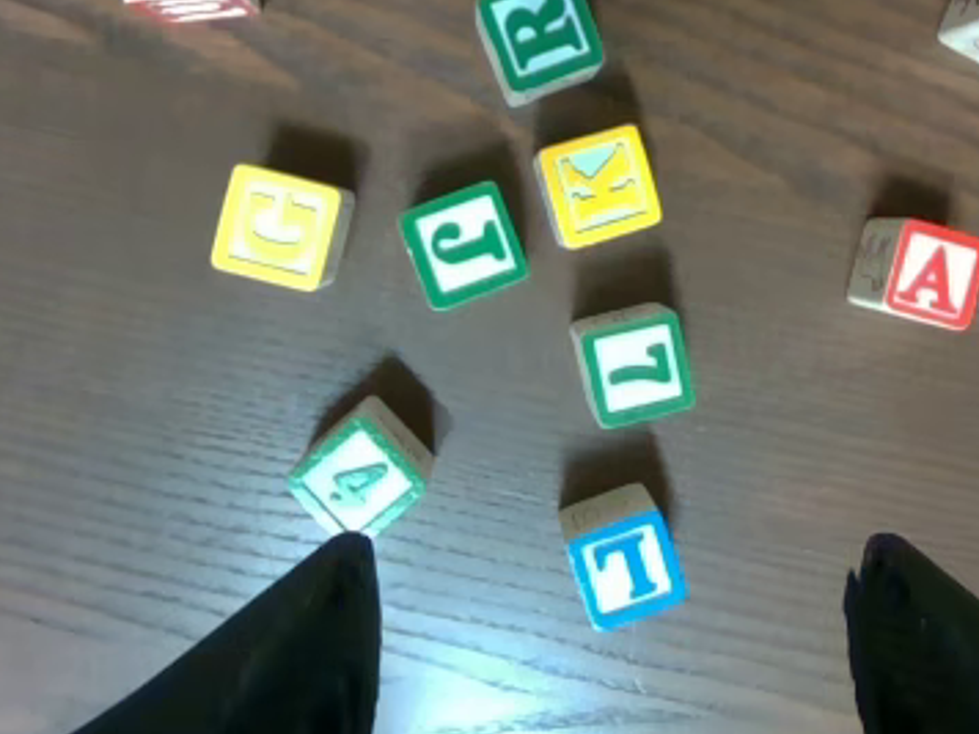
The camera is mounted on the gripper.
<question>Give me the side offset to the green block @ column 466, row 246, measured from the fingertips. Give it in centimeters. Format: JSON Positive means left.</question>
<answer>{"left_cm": 4.0}</answer>
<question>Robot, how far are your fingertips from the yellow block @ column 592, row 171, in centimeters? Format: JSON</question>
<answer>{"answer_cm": 17.4}</answer>
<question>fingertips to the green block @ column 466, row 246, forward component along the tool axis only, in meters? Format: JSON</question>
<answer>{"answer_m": 0.161}</answer>
